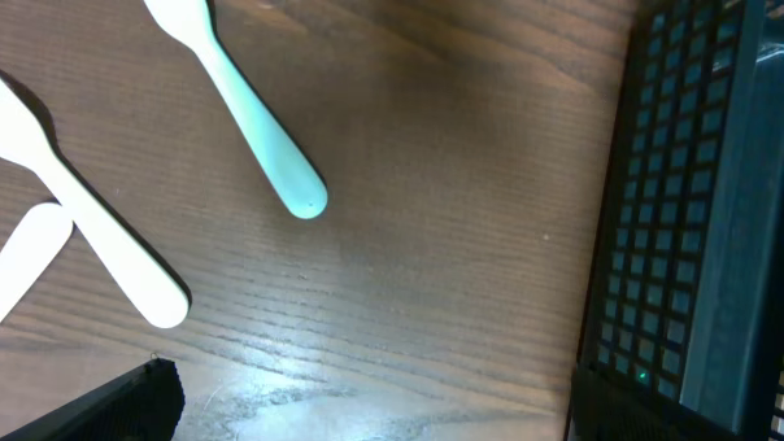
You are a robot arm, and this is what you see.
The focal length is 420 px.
**Question:** Would a small leftward shift of the gripper, as seen by the wrist camera, take it toward or away from the white handle @ column 40, row 234? Answer in JSON.
**Answer:** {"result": "toward"}

**Question:** To carry something from the pale blue handle @ column 292, row 175 over to the white handle @ column 40, row 234, which direction in the camera image does the arm travel, left or right? Answer in JSON.
**Answer:** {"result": "left"}

